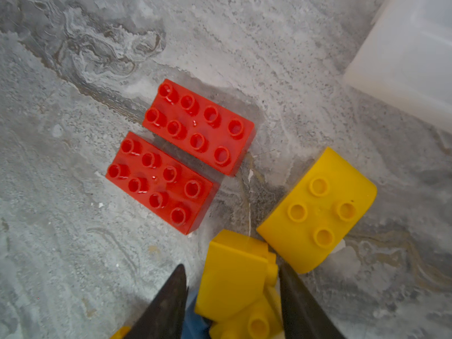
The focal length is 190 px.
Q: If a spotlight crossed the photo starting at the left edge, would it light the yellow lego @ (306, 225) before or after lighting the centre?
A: after
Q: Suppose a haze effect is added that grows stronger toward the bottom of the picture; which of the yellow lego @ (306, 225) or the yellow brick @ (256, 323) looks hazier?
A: the yellow brick
